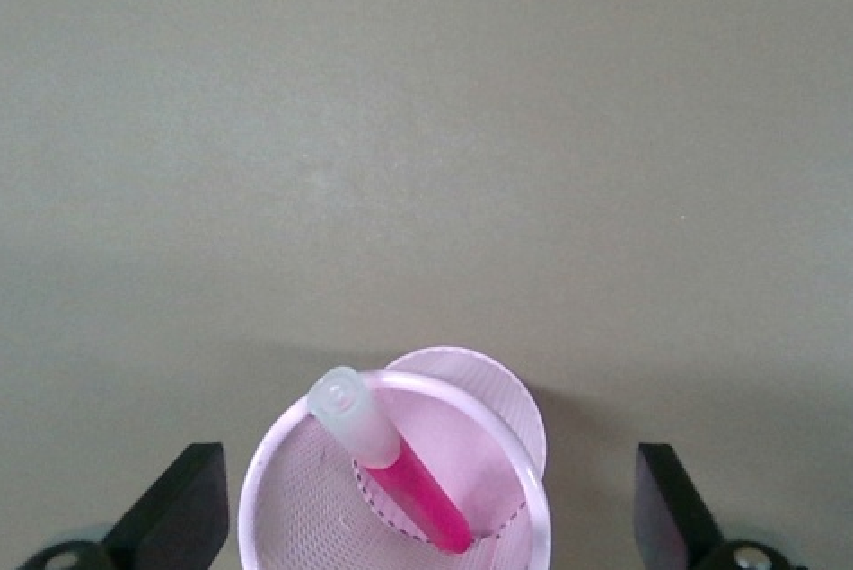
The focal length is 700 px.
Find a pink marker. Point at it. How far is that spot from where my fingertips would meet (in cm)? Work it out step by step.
Where the fingertips would meet: at (431, 488), depth: about 16.4 cm
Pink marker: at (340, 398), depth: about 18.5 cm
Forward = object depth - fingertip depth = 18.5 - 16.4 = 2.1 cm
Right of the fingertips: about -2.6 cm
Down from the fingertips: about -1.6 cm
Straight-line distance = sqrt(forward^2 + right^2 + down^2) = sqrt(2.1^2 + (-2.6)^2 + (-1.6)^2) = 3.7 cm
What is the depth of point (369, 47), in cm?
30.4
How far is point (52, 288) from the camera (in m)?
0.316
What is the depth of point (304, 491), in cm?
23.6
